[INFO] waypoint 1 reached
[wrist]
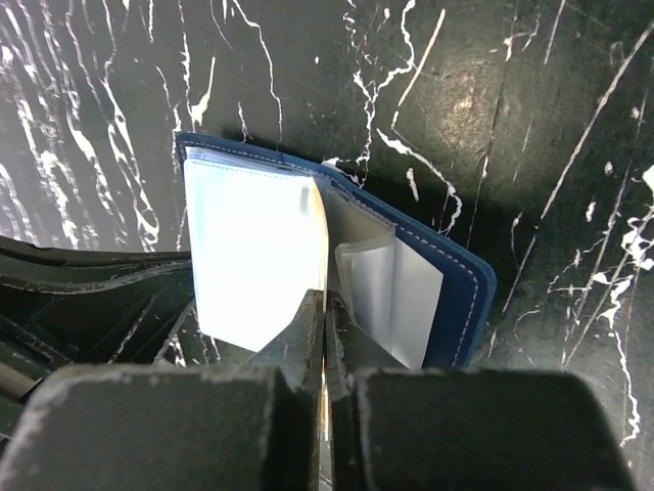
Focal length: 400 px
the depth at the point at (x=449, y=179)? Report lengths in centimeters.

12.6 cm from the camera.

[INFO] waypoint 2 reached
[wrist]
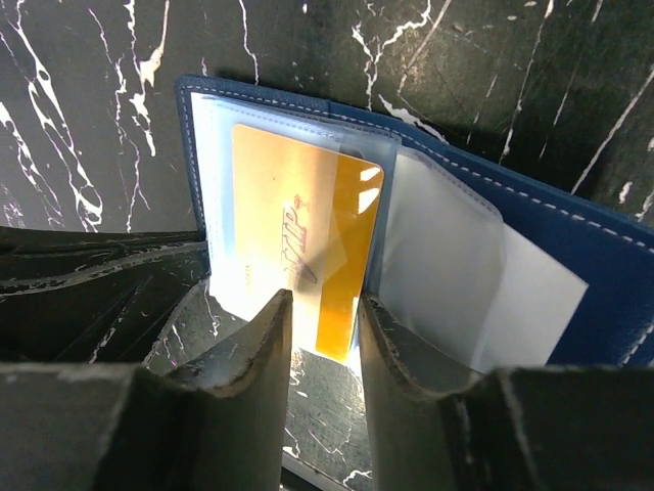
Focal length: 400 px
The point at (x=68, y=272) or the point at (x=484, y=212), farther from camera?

Looks like the point at (x=68, y=272).

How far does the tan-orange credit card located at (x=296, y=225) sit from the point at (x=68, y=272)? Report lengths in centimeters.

About 7.3 cm apart.

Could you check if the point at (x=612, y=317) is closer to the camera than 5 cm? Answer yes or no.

No

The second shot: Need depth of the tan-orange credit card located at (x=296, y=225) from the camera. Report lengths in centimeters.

I'd estimate 13.7 cm.

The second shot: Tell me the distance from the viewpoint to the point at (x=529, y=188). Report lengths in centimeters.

Close to 9.7 cm.

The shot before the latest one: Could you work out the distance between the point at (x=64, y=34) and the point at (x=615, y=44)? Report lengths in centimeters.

Somewhere around 27.8 cm.

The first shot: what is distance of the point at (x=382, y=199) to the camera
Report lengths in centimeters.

Looks like 14.4 cm.

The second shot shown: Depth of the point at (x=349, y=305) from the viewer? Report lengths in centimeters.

That's 14.4 cm.

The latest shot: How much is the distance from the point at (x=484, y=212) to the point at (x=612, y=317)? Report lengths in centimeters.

Around 4.3 cm.

